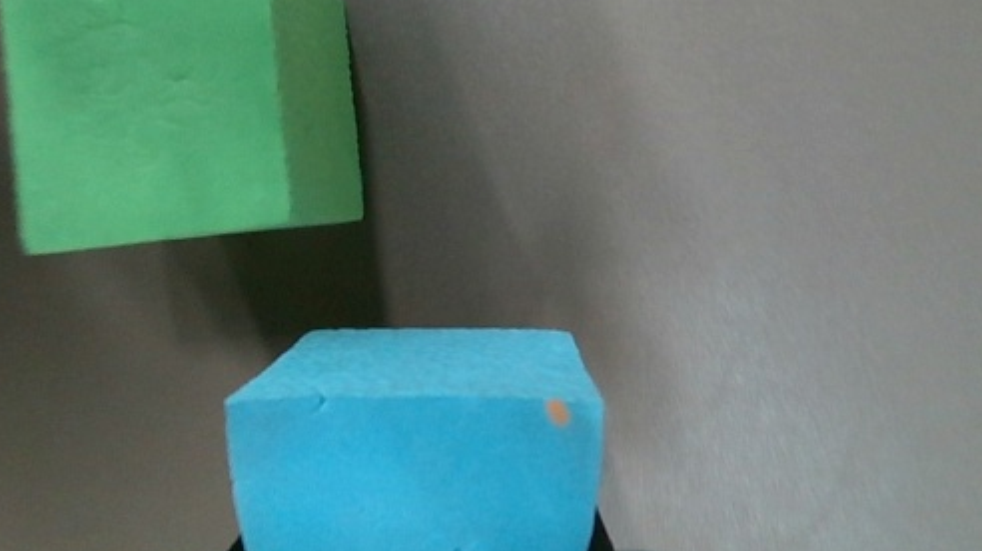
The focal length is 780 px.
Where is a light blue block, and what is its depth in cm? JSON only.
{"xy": [414, 468], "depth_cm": 11.5}
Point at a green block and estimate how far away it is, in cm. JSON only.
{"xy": [180, 64], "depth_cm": 15.4}
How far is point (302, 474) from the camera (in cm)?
11.6
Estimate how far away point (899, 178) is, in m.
0.193
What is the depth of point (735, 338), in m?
0.199
